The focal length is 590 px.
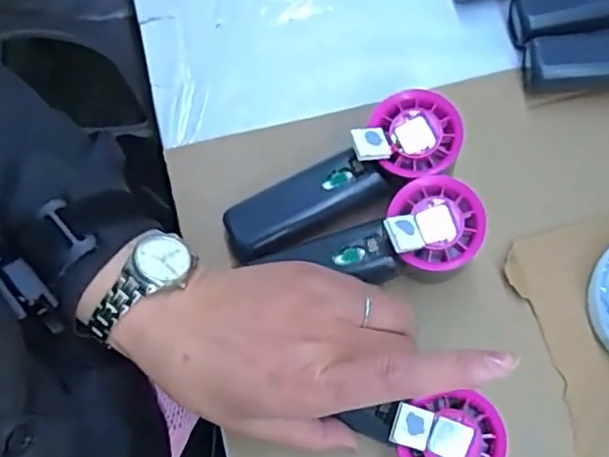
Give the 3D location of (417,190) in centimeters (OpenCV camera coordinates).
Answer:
(6.7, -2.3, 34.9)

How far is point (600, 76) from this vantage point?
39.2 centimetres

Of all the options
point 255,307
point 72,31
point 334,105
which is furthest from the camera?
point 72,31

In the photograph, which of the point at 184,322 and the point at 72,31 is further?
the point at 72,31

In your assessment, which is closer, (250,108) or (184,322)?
(184,322)

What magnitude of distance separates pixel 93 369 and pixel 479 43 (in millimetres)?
341

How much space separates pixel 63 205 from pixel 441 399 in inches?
8.62

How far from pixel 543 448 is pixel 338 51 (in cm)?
30.7

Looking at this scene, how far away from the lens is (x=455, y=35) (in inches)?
17.42

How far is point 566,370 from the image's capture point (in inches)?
14.03

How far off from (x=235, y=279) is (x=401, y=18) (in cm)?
25.9

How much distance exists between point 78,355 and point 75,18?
634mm

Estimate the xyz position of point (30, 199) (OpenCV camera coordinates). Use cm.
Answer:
(-13.4, -1.3, 30.6)

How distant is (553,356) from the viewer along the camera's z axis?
360mm

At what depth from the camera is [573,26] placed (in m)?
0.405

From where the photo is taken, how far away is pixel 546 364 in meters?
0.359

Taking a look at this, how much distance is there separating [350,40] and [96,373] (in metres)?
0.289

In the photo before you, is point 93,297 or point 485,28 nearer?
point 93,297

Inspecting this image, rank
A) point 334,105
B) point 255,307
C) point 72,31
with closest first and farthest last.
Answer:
1. point 255,307
2. point 334,105
3. point 72,31

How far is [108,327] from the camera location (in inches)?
11.45

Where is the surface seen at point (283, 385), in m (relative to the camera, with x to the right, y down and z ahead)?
(-0.009, 0.071, 0.267)

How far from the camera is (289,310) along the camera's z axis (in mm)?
285

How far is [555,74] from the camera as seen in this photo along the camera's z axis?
39.7cm
